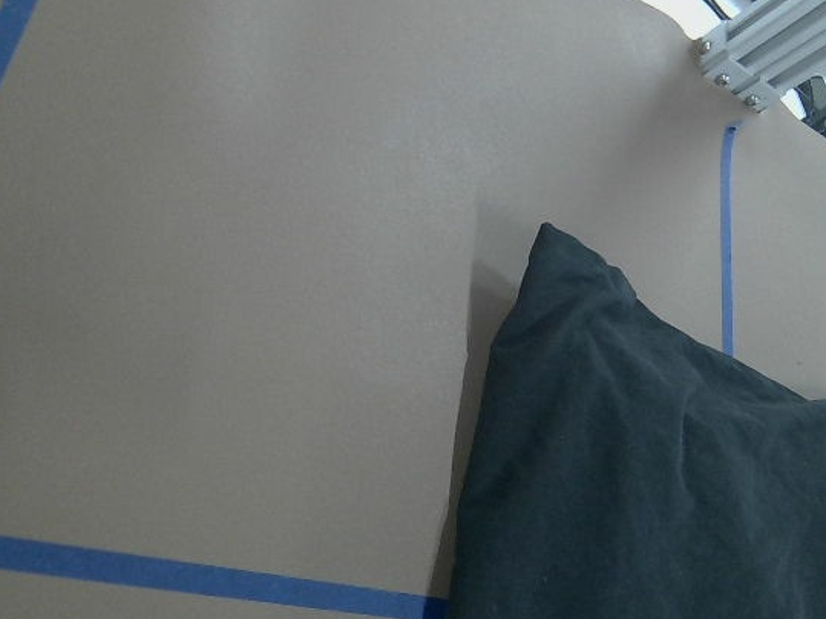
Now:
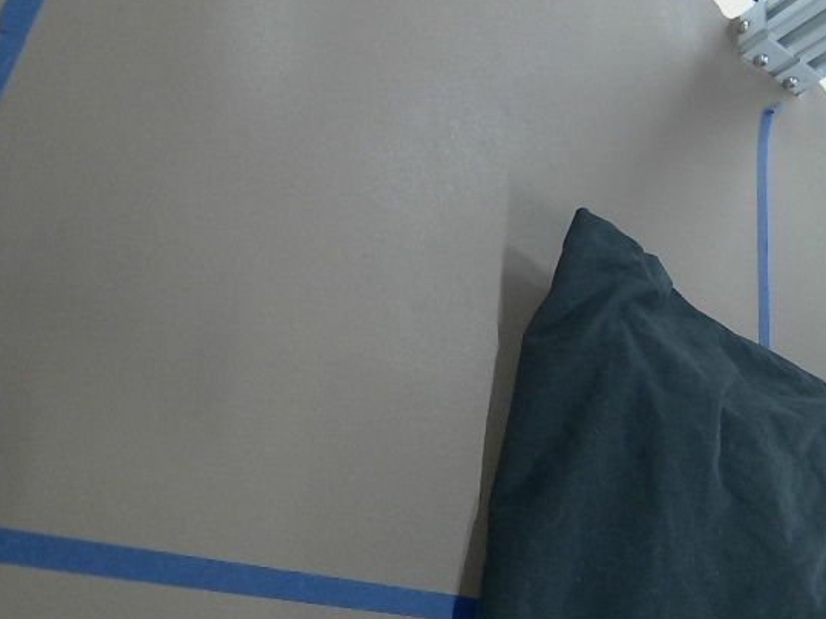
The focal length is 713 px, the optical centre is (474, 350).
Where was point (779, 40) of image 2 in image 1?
[739, 60]
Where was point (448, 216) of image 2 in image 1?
[417, 232]
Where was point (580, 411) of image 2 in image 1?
[545, 417]
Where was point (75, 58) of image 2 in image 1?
[55, 84]
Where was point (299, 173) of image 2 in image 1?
[272, 192]
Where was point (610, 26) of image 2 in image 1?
[576, 48]
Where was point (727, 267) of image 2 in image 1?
[691, 278]
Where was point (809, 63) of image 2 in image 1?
[770, 82]
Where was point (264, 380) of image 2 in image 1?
[238, 390]
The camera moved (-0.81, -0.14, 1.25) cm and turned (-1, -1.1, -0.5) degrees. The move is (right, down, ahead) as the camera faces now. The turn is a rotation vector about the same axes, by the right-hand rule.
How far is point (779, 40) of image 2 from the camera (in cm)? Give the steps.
Match in image 1: (739, 60)
Lens distortion: small
Without the rotation = (739, 60) rotated by (1, 1.1, 0.5) degrees = (759, 46)
Parallax in x = 759 − 779 = -20 px
Pixels from centre = 759 − 474 = 285 px
Depth = (focal length × move right − pixels from centre × move ahead) / parallax = (713 × (-0.81) − 285 × 1.25) / (-20) = (-577.53 − 356.25) / (-20) = -933.78 / (-20) = 46.7 cm
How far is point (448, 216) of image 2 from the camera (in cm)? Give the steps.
Match in image 1: (417, 232)
Lens distortion: small
Without the rotation = (417, 232) rotated by (1, 1.1, 0.5) degrees = (432, 219)
Parallax in x = 432 − 448 = -16 px
Pixels from centre = 432 − 474 = -42 px
Depth = (focal length × move right − pixels from centre × move ahead) / parallax = (713 × (-0.81) − (-42) × 1.25) / (-16) = (-577.53 − (-52.5)) / (-16) = -525.03 / (-16) = 32.8 cm
